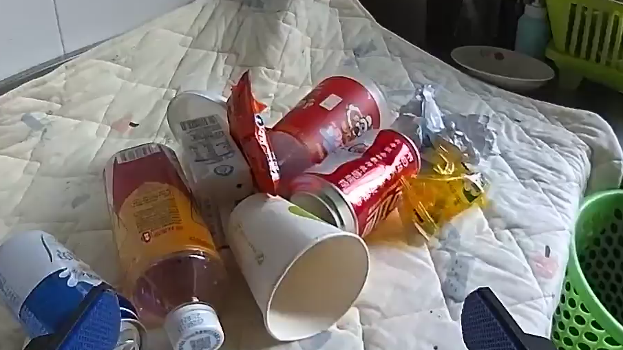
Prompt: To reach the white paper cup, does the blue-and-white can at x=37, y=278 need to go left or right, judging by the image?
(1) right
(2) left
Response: (1) right

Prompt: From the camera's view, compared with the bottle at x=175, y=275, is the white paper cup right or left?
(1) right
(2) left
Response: (1) right

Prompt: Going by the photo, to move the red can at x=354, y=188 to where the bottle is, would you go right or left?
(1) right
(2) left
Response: (2) left

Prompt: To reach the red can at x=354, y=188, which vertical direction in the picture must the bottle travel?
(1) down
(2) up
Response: (2) up

